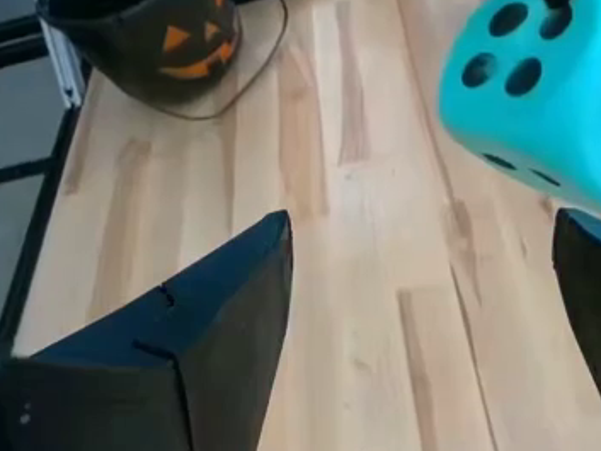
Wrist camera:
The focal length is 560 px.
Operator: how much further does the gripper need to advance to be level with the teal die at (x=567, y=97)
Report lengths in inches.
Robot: 4.2
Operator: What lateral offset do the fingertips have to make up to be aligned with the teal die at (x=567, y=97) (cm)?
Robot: right by 5.9
